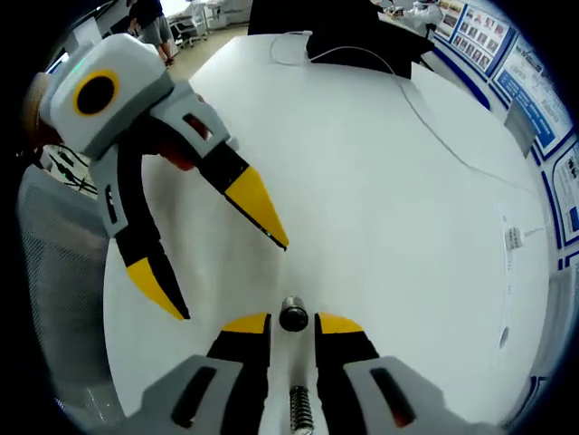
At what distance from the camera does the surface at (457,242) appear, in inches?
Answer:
Around 6.3 in.
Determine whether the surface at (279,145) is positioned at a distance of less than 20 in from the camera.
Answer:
Yep
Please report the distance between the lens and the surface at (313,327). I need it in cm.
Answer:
I'd say 13.7 cm.
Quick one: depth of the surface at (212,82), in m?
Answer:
0.231 m or so.
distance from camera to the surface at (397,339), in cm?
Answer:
Somewhere near 13.2 cm.
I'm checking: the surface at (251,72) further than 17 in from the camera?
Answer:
Nope
